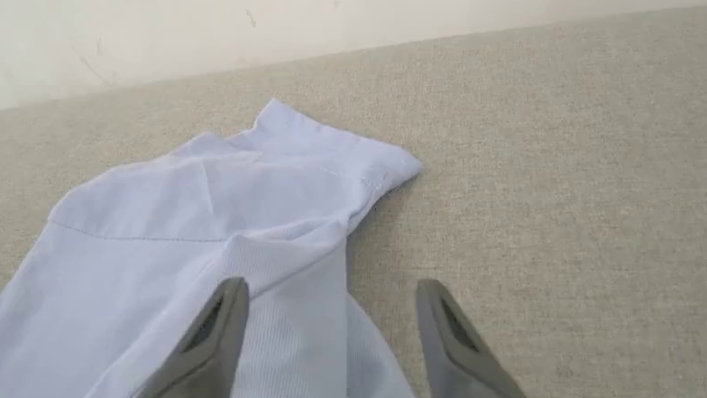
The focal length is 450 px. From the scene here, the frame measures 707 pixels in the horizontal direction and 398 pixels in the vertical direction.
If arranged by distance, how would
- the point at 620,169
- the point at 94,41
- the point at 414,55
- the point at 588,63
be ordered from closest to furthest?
the point at 620,169
the point at 588,63
the point at 414,55
the point at 94,41

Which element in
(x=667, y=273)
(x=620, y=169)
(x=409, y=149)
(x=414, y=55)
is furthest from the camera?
(x=414, y=55)

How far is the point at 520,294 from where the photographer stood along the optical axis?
21.9 centimetres

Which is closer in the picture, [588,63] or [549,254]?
[549,254]

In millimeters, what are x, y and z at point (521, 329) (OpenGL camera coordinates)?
(78, -61, -207)

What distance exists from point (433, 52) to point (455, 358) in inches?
14.34

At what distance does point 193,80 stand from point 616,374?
0.44 m

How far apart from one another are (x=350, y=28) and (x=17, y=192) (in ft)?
1.29

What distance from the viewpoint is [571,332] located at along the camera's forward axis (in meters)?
0.20

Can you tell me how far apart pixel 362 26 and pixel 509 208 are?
371 millimetres

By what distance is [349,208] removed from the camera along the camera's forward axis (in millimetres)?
247

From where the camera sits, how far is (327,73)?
1.352 feet

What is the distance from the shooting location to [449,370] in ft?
0.27

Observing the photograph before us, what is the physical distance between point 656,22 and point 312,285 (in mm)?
377

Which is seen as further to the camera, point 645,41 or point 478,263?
point 645,41

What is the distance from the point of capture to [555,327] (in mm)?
205

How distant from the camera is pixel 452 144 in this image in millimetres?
301

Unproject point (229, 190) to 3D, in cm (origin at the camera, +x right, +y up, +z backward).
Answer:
(-6.7, 0.4, -23.8)

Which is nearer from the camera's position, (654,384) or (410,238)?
(654,384)

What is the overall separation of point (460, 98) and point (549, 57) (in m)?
0.09

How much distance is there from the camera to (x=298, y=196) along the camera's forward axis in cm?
24.7

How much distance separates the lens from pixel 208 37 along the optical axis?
1.908ft

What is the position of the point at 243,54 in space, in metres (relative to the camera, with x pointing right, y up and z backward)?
(-0.145, 0.189, -0.594)
